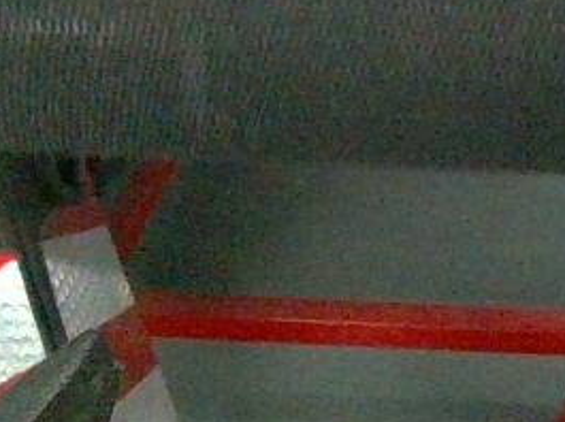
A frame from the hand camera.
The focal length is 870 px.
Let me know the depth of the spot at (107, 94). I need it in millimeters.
150 mm

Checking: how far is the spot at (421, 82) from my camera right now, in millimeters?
139 mm

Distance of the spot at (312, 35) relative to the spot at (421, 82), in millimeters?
19 mm

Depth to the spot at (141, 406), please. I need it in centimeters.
66.2 cm

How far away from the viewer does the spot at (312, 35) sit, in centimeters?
13.8 cm

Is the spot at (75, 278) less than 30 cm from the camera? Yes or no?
no

